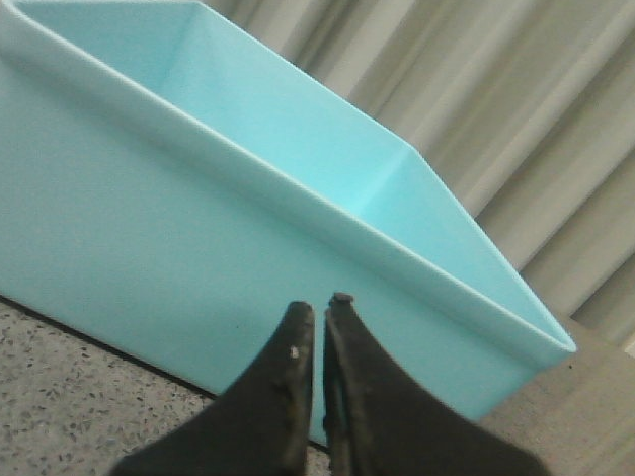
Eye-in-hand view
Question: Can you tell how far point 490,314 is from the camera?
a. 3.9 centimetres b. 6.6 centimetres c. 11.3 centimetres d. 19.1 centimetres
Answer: d.

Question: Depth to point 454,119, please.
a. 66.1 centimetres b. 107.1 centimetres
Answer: a.

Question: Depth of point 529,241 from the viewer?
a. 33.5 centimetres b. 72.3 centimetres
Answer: b.

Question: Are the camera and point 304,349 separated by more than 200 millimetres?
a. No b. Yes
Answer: a.

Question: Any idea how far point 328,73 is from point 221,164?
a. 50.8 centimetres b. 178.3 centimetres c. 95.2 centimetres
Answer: a.

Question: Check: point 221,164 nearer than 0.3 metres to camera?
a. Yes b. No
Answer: a.

